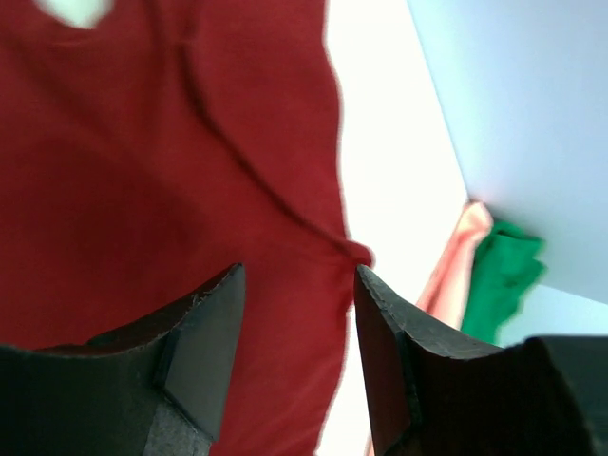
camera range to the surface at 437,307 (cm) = 38.5
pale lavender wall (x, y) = 532,114
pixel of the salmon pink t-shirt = 456,256
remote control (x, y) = not visible
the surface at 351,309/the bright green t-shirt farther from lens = bright green t-shirt
